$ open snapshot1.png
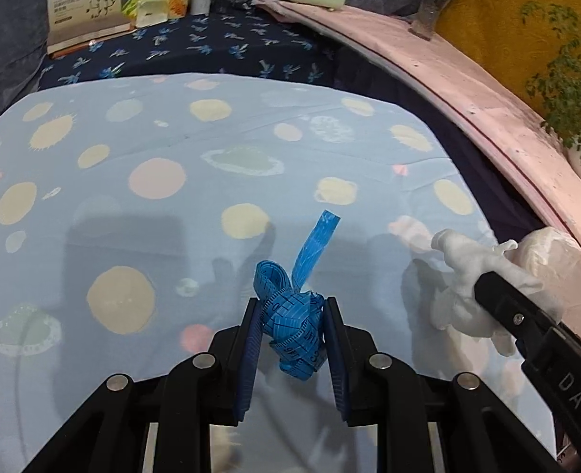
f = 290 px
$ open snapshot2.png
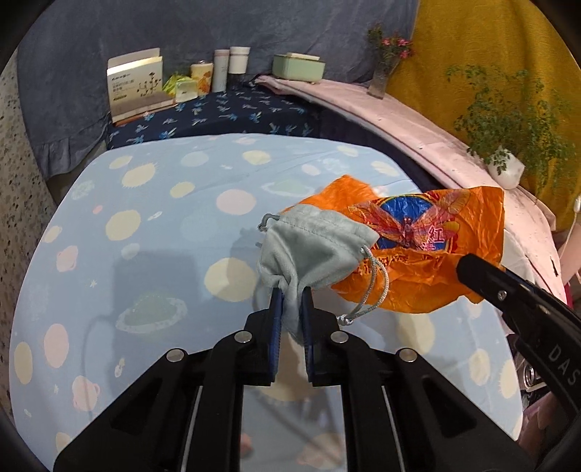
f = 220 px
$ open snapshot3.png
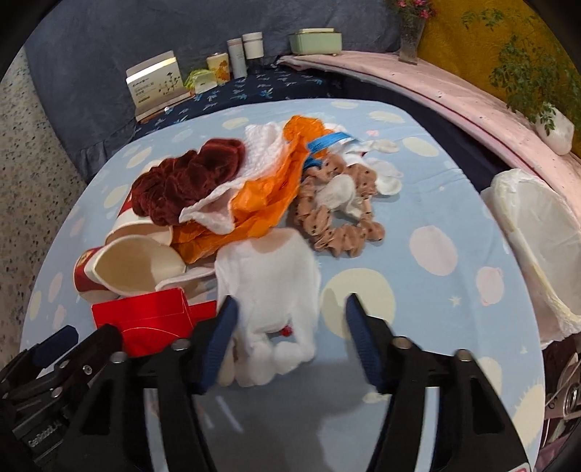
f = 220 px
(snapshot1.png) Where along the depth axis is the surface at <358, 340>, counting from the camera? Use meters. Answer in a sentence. I'd estimate 0.086 m.
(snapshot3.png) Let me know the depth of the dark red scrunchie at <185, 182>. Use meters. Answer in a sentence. It's 0.121 m away.
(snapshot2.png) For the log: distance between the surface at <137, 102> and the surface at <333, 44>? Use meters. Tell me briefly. approx 0.928 m
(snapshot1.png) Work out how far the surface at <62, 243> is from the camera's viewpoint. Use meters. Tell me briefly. 0.170 m, roughly.
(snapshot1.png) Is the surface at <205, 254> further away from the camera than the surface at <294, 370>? yes
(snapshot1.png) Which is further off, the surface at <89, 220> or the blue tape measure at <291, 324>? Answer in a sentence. The surface at <89, 220> is the farther one.
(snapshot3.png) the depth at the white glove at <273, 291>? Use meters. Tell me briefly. Roughly 0.127 m from the viewpoint.
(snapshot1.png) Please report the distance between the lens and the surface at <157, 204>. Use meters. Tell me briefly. Estimated at 0.207 m.
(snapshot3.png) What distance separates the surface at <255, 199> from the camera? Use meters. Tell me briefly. 0.116 m.
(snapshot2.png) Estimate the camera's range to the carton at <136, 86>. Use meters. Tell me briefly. Roughly 0.497 m.
